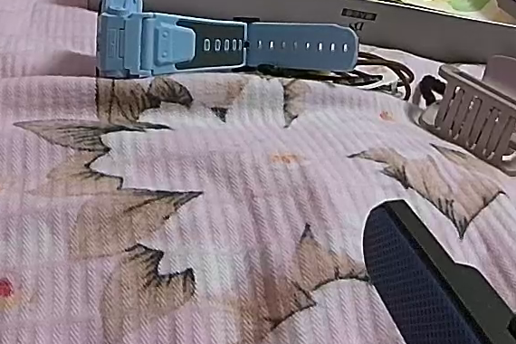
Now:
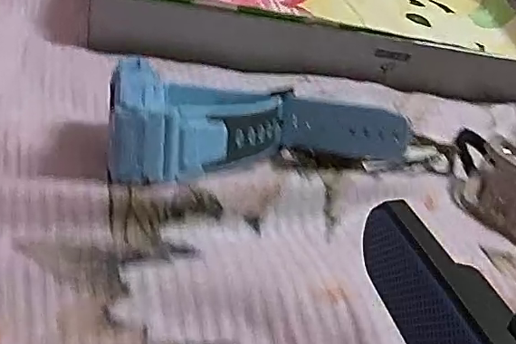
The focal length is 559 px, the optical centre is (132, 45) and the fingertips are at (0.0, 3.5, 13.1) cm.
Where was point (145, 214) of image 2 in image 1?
[126, 100]
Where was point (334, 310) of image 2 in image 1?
[287, 169]
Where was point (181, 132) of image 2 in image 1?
[155, 31]
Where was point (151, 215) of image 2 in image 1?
[131, 102]
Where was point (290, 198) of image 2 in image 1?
[251, 94]
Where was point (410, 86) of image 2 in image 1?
[378, 44]
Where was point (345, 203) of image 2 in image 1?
[303, 103]
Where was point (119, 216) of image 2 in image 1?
[103, 102]
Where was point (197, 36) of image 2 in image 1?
out of view
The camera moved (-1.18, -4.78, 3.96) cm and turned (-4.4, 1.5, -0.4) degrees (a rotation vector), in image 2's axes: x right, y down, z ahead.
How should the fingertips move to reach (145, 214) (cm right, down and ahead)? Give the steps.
Same point in image 1: (126, 100)
Lens distortion: small
With the camera's turn undone = (126, 100) rotated by (4.4, -1.5, 0.4) degrees = (111, 57)
Shift in y = 57 - 214 = -157 px
Pixels from centre = 57 - 45 = 12 px
Depth = (focal length * move down - pixels from centre * move ahead) / shift = (559 * (-4.78) - 12 * 3.96) / (-157) = (-2672.02 - 47.52) / (-157) = -2719.54 / (-157) = 17.3 cm
Right of the camera: about 0.4 cm
Down from the camera: about 5.4 cm
Offset = (right, down, depth) - fingertips = (0.4, 5.4, 17.3) - (0.0, 3.5, 13.1) = (0.4, 1.9, 4.2) cm
Between the fingers? no
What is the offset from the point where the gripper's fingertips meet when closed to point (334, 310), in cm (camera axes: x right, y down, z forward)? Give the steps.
Same point in image 1: (287, 169)
Lens distortion: too large to triangulate
Estimated depth: about 13.9 cm
Right of the camera: about 5.8 cm
Down from the camera: about 7.6 cm
Offset = (right, down, depth) - fingertips = (5.8, 7.6, 13.9) - (0.0, 3.5, 13.1) = (5.8, 4.1, 0.8) cm
Between the fingers? no
